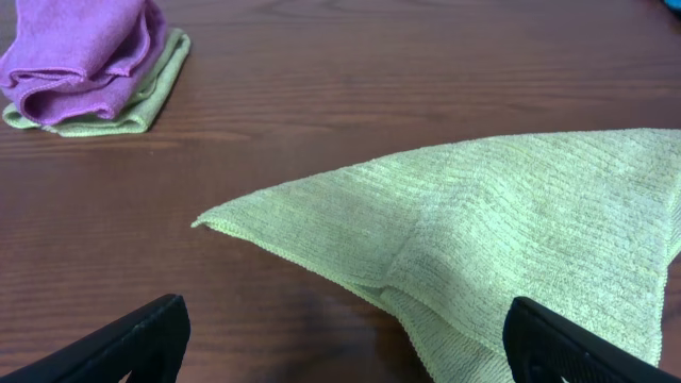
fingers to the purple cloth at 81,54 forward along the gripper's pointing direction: 207 mm.
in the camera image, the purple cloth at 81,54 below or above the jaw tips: Above.
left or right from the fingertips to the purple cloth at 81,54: Left.
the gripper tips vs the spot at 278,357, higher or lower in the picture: Higher.
